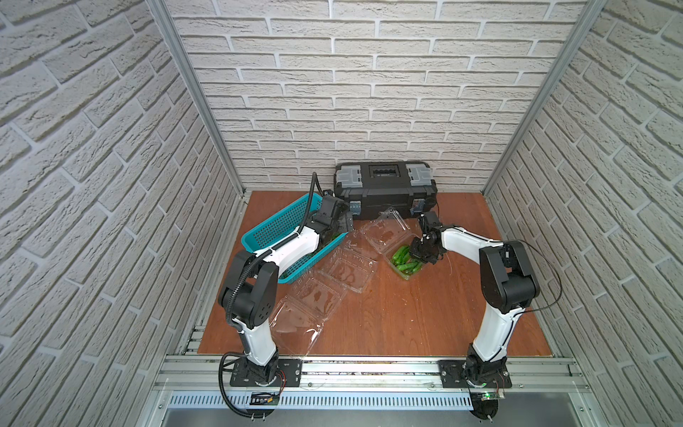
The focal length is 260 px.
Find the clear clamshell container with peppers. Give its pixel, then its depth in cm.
(302, 313), 83.4 cm
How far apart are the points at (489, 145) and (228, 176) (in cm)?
114.4
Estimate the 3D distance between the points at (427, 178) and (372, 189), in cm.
23.3
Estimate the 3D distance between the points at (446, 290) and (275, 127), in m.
0.898
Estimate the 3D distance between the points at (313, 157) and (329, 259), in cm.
46.6
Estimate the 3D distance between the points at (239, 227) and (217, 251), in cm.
13.1
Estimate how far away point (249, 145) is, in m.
1.085
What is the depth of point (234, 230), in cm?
111.0
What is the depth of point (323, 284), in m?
0.929
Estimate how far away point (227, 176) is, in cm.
115.8
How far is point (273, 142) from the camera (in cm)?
107.7
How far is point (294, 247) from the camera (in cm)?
57.9
